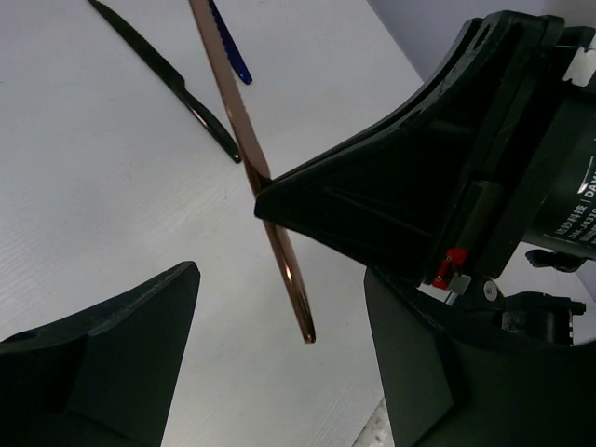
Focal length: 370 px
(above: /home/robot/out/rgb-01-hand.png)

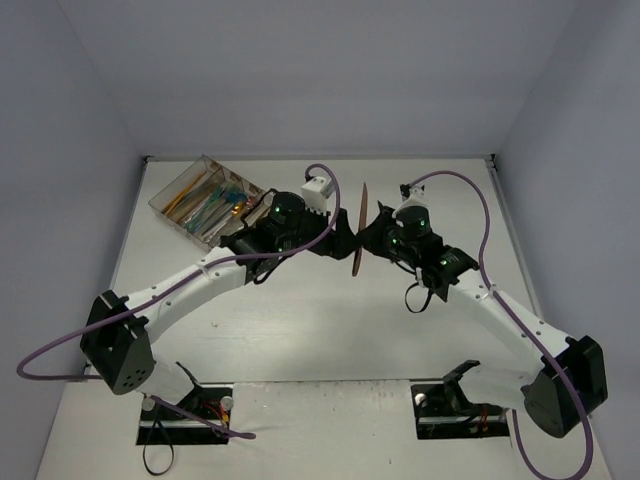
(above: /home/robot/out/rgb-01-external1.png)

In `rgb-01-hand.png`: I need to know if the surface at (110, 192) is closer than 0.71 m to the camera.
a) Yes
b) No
a) Yes
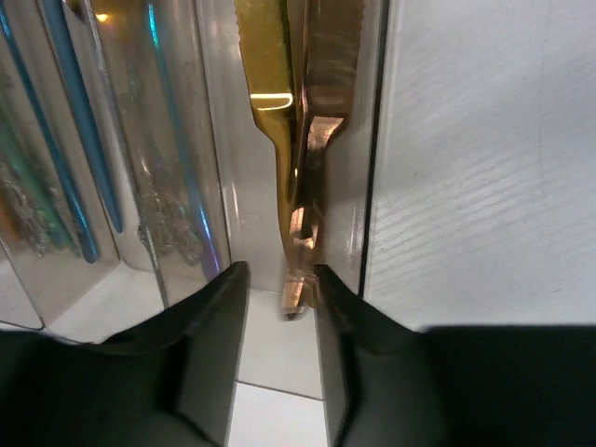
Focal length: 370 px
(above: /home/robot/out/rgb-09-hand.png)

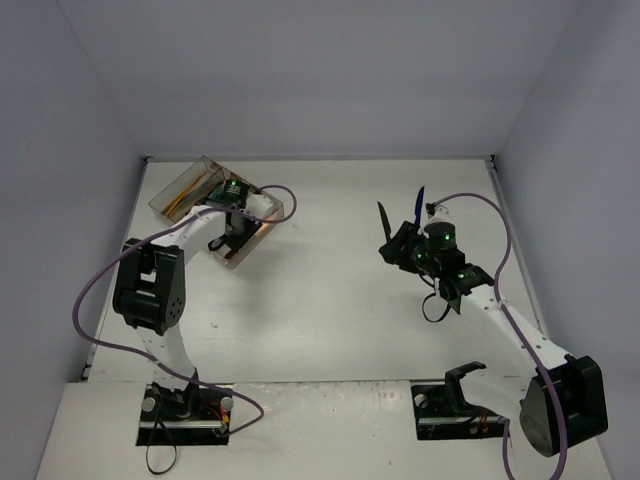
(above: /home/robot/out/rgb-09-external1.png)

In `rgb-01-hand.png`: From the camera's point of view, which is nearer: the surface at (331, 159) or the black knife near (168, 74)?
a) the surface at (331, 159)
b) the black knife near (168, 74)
a) the surface at (331, 159)
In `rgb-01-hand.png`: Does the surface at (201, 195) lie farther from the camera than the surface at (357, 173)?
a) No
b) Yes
b) Yes
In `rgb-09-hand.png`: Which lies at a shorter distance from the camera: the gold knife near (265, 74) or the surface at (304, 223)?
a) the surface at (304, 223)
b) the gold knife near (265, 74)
b) the gold knife near (265, 74)
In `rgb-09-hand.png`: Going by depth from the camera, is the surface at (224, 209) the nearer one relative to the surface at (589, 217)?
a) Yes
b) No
b) No
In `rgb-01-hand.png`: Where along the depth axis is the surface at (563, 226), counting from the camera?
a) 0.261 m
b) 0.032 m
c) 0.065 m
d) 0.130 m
d) 0.130 m
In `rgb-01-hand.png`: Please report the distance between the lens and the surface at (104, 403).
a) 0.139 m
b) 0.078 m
b) 0.078 m
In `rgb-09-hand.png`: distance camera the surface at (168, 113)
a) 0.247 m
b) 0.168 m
b) 0.168 m
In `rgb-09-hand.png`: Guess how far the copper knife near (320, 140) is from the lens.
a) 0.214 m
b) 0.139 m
b) 0.139 m
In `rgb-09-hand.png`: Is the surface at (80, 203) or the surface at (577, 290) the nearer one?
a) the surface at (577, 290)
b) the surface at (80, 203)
a) the surface at (577, 290)
